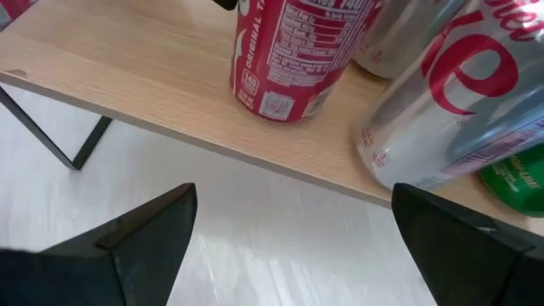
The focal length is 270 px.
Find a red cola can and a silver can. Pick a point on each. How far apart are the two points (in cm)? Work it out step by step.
Red cola can: pixel (299, 35), depth ≈ 11.5 cm
Silver can: pixel (456, 118), depth ≈ 11.6 cm
Difference across the image ≈ 7.5 cm
Depth difference = 11.6 − 11.5 = 0.1 cm
Distance = √(difference across the image² + depth difference²) = √(7.5² + 0.1²) = 7.5 cm
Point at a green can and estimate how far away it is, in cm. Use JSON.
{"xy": [512, 178], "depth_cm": 17.1}
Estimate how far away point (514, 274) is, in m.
0.062
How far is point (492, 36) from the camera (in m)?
0.095
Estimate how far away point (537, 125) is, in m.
0.105
